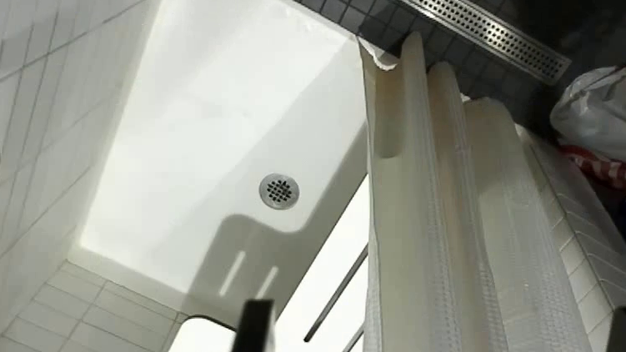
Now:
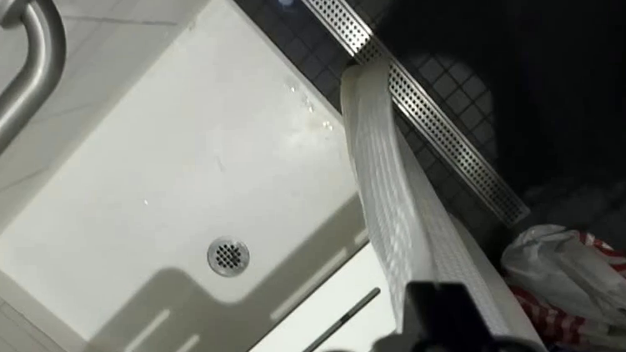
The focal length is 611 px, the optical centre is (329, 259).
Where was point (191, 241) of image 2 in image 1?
[242, 187]
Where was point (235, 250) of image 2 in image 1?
[283, 184]
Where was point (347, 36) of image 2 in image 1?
out of view
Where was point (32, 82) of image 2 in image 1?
out of view
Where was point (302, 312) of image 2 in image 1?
[333, 247]
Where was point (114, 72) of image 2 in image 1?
[104, 65]
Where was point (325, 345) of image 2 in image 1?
[365, 271]
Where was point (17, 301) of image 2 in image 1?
[117, 276]
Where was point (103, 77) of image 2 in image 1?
[95, 75]
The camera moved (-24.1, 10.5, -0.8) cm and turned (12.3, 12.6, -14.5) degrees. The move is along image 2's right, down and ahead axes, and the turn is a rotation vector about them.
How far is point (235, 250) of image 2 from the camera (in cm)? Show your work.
Match in image 1: (283, 184)
Lens distortion: small
Corrected for the turn = (283, 184) rotated by (-12.3, -12.6, 14.5) degrees = (149, 288)
Shift in x = 149 - 235 = -86 px
Pixels from centre = 149 - 329 = -180 px
Depth = (focal length * move right - pixels from centre * move ahead) / shift = (611 * (-24.1) - (-180) * (-0.8)) / (-86) = (-14725.1 - 144) / (-86) = -14869.1 / (-86) = 172.9 cm
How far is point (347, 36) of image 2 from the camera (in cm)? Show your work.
Match in image 1: out of view, so can't triangulate
Estimated depth ~ 151.6 cm
